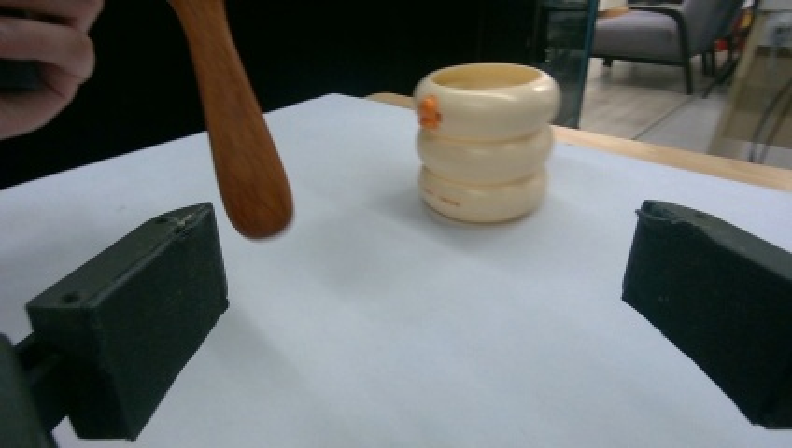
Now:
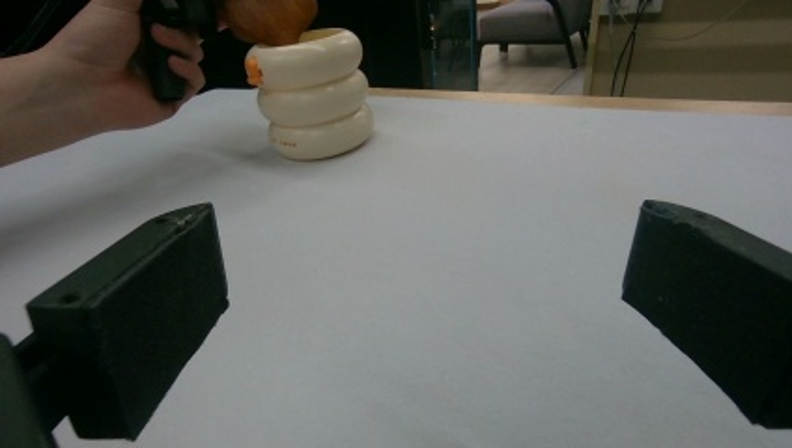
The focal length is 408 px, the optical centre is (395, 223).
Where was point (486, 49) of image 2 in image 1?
[590, 62]
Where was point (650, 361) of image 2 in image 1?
out of view
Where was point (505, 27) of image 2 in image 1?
[616, 41]
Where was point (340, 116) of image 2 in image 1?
[516, 178]
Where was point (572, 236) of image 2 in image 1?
out of view
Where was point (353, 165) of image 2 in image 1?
[524, 240]
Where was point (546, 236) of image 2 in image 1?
out of view
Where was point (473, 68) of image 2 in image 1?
[580, 84]
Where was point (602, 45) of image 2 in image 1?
[754, 80]
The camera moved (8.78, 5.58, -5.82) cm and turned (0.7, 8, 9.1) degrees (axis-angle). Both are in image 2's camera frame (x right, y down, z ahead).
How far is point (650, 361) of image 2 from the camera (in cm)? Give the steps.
In image 1: out of view, so can't triangulate
Estimated depth ≈ 15.8 cm
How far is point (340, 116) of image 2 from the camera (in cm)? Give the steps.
In image 1: (516, 178)
Lens distortion: small
Corrected for the turn = (516, 178) rotated by (-0.7, -8, -9.1) degrees = (448, 171)
Disparity in x = 448 - 340 = 108 px
Pixels from centre = 448 - 395 = 53 px
Depth = (focal length * move right - pixels from centre * move ahead) / disparity = (408 * 8.78 - 53 * (-5.82)) / 108 = (3582.24 - (-308.46)) / 108 = 3890.7 / 108 = 36.0 cm
